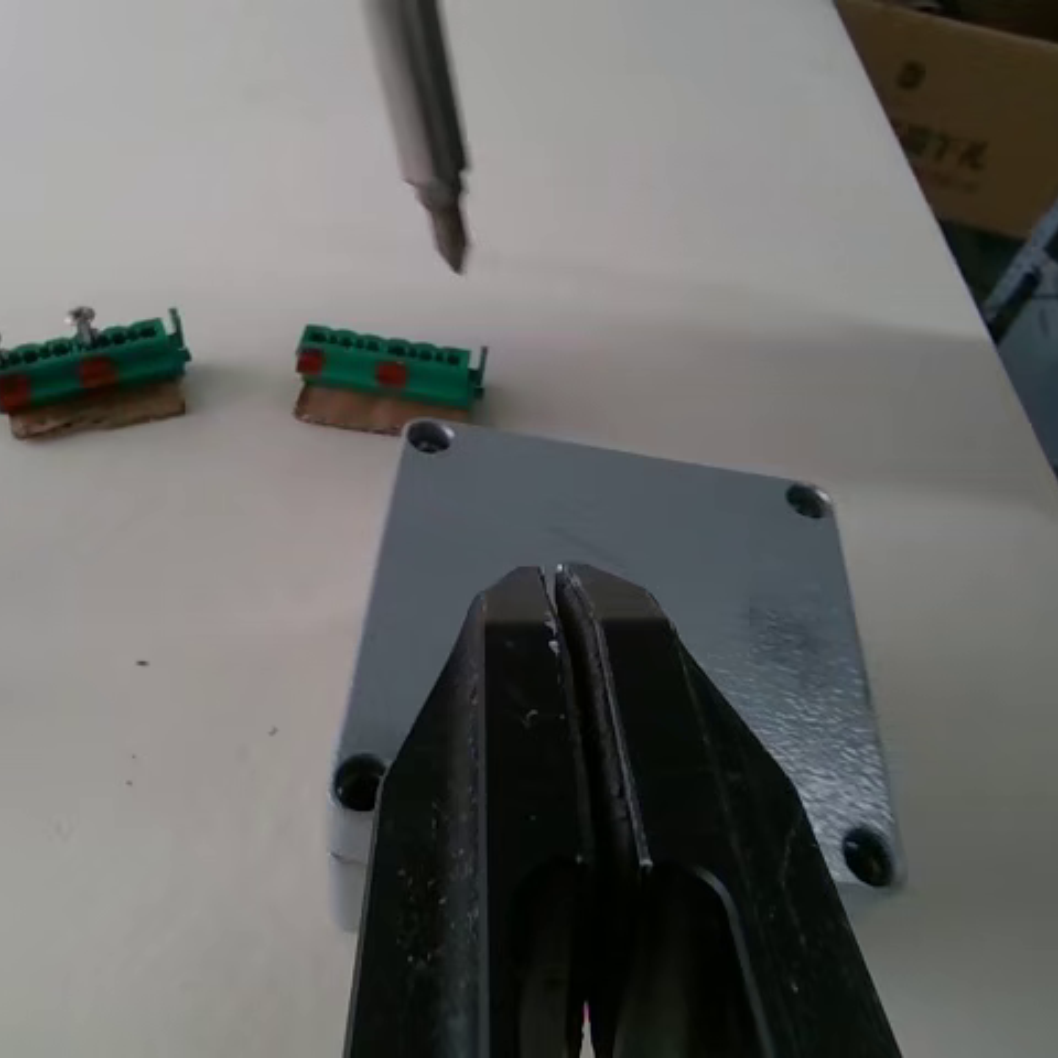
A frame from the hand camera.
Tapping the small green terminal block seen at (402, 369) on its left side as the camera sees it: will that move the small green terminal block seen at (402, 369) away from the small screw seen at (82, 314)?
Yes

In the camera's view, should the gripper head left or right to get from the small screw seen at (82, 314) to the small green terminal block seen at (402, 369)?
Right

